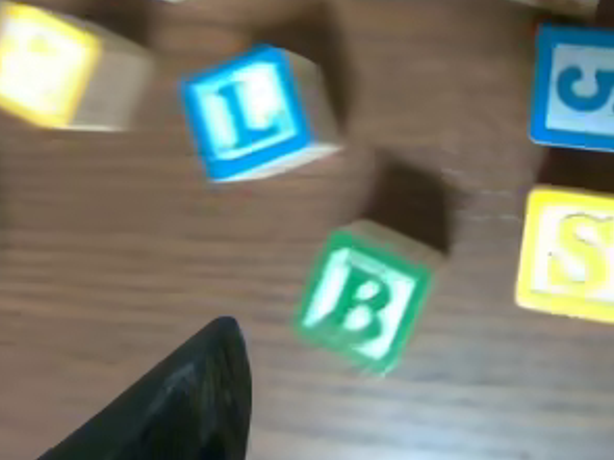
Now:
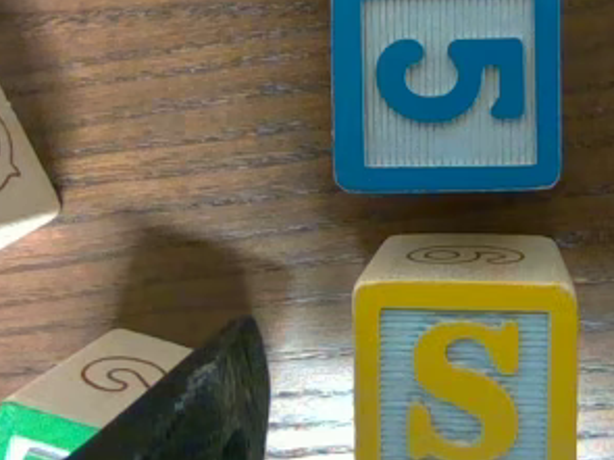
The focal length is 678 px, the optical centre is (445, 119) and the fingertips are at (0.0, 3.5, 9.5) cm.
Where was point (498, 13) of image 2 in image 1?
out of view
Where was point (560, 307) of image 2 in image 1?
out of view
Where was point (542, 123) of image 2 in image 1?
out of view
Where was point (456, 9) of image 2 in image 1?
[602, 54]
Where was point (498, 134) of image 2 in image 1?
out of view
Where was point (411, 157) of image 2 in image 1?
[569, 126]
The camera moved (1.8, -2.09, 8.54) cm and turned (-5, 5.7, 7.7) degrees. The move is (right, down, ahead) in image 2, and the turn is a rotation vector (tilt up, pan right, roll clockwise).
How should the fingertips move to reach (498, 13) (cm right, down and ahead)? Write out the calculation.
Same point in image 1: out of view, so can't triangulate
Depth ≈ 8.8 cm
Right of the camera = (x - centre x) * depth / focal length = (498 - 445) * 8.8 / 678 = 0.7 cm
Down from the camera = (y - centre y) * depth / focal length = (13 - 119) * 8.8 / 678 = -1.4 cm
From the fingertips = (right, down, depth) - fingertips = (0.7, -1.4, 8.8) - (0.0, 3.5, 9.5) = (0.7, -4.9, -0.7) cm
Between the fingers? no
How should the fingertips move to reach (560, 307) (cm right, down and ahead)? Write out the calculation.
Same point in image 1: out of view, so can't triangulate
Depth ≈ 8.8 cm
Right of the camera = (x - centre x) * depth / focal length = (560 - 445) * 8.8 / 678 = 1.5 cm
Down from the camera = (y - centre y) * depth / focal length = (307 - 119) * 8.8 / 678 = 2.4 cm
From the fingertips = (right, down, depth) - fingertips = (1.5, 2.4, 8.8) - (0.0, 3.5, 9.5) = (1.5, -1.1, -0.7) cm
Between the fingers? maybe
